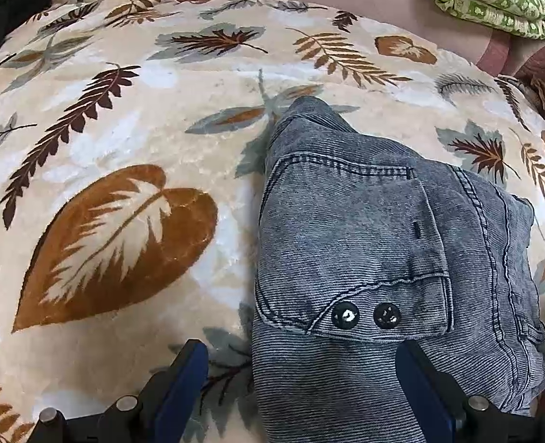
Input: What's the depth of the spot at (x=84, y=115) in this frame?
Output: From the lens, the spot at (x=84, y=115) is about 243 millimeters away.
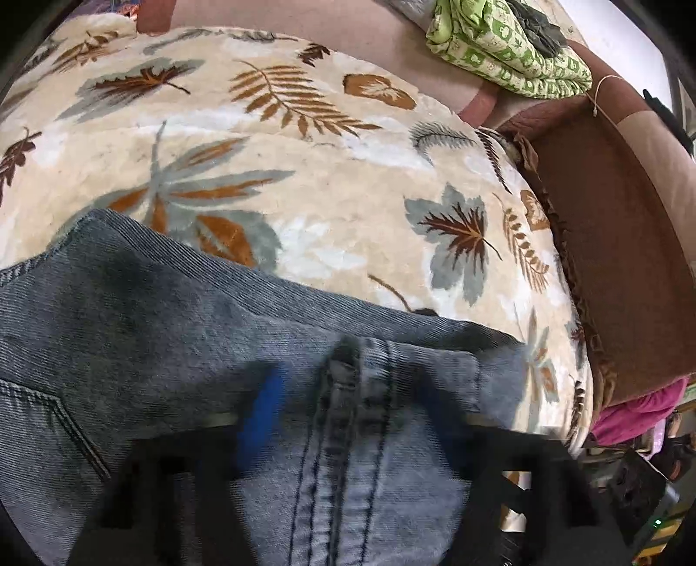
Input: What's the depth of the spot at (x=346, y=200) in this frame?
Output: From the lens, the spot at (x=346, y=200) is about 194 millimeters away.
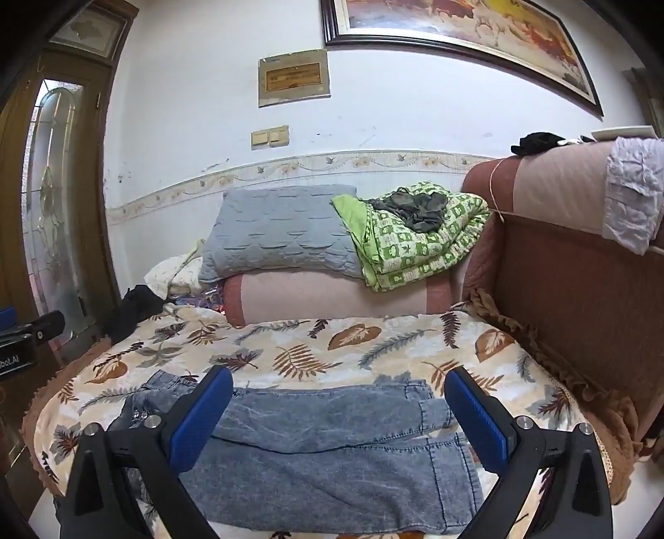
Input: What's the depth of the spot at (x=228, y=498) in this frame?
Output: From the lens, the spot at (x=228, y=498) is about 242 millimeters away.
